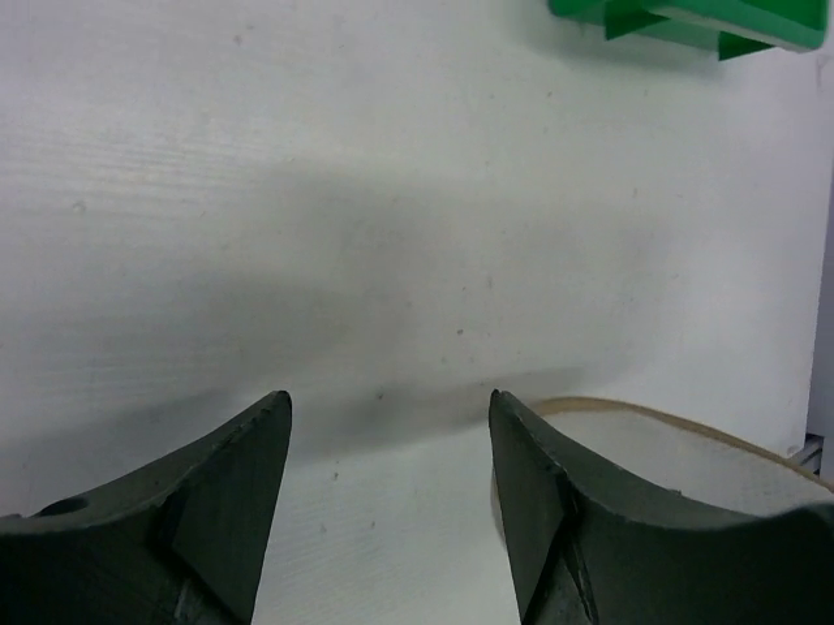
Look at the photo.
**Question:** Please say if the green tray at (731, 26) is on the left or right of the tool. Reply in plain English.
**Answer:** Right, judging by the image.

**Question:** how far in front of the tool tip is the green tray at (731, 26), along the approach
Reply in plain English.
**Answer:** 204 mm or so.

